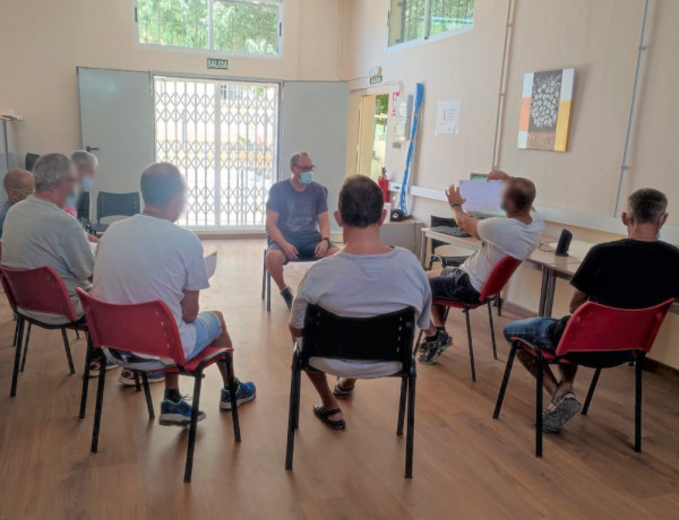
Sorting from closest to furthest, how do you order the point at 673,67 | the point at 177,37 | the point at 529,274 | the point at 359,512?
the point at 359,512 < the point at 673,67 < the point at 529,274 < the point at 177,37

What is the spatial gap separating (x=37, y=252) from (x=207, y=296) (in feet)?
6.78

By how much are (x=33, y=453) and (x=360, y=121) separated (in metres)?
6.35

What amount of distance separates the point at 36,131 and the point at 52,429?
16.9 ft

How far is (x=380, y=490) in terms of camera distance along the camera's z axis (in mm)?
2064

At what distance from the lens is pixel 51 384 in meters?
2.83

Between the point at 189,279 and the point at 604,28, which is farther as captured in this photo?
the point at 604,28

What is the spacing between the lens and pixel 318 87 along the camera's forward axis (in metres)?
7.00

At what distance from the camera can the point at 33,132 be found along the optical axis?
21.0 ft

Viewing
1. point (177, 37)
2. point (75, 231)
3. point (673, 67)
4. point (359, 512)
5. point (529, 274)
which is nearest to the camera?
point (359, 512)

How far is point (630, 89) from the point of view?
352 cm

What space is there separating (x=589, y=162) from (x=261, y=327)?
8.49ft

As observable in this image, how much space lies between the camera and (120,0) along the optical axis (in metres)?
6.46

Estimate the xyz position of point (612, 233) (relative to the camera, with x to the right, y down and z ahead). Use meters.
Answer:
(1.85, -0.18, 3.69)

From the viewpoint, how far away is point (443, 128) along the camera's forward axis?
5.52 metres

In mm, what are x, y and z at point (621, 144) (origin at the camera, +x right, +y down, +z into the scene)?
(1862, -765, 3592)

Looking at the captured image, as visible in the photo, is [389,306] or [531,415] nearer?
[389,306]

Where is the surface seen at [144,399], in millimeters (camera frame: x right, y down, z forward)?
(-970, 694, 2705)

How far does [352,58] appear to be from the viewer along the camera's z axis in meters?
7.35

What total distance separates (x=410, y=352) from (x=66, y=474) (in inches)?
54.3

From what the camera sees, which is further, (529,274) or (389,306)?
(529,274)

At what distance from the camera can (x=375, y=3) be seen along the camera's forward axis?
675 cm

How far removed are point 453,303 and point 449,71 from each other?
3130 mm
